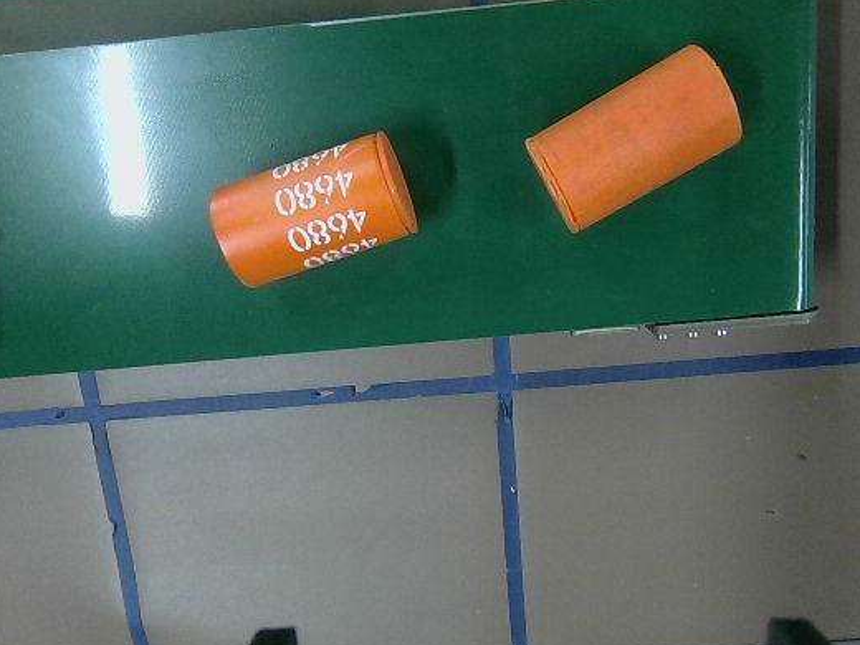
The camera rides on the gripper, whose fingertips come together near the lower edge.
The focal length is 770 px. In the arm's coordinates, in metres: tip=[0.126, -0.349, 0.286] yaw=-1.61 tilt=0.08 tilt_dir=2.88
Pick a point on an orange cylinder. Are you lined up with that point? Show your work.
Orange cylinder: pixel (672, 116)
Spot straight below the gripper: (501, 367)
Gap right in the picture ≈ 0.071 m
Gap up in the picture ≈ 0.127 m
Picture right, in the arm's axes = (cos(yaw), sin(yaw)) = (cos(-1.61), sin(-1.61)) = (-0.039, -0.999)
Picture up, in the arm's axes = (-sin(yaw), cos(yaw)) = (0.999, -0.039)
Move = gap right · picture right + gap up · picture up = 0.071 · (-0.039, -0.999) + 0.127 · (0.999, -0.039) = (0.124, -0.076) m
Target = tip + move = (0.126, -0.349) + (0.124, -0.076) = (0.250, -0.425) m
Distance to move = √(0.124² + (-0.076)²) = 0.145 m
Lined up (within 0.02 m)? 0.145 ≥ 0.02, so no
